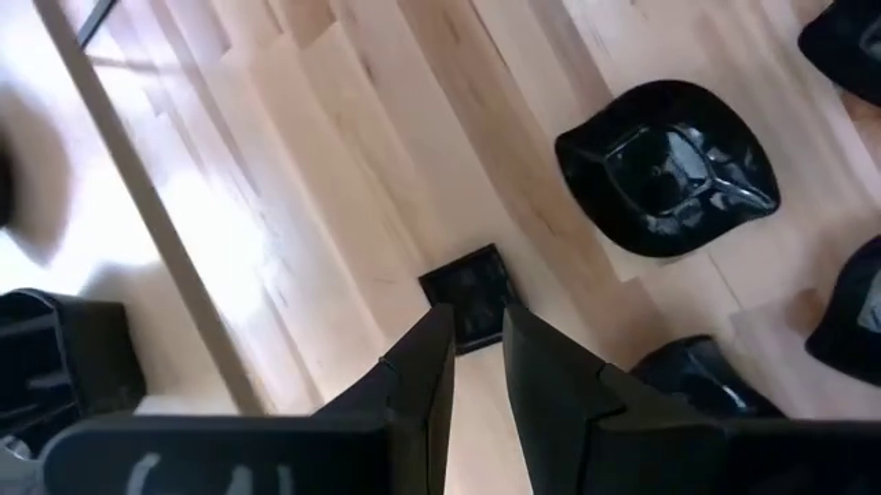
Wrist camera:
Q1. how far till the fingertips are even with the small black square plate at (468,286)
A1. 18.1 centimetres

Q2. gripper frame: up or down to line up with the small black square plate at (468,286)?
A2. down

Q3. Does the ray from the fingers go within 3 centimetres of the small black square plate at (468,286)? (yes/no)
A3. no

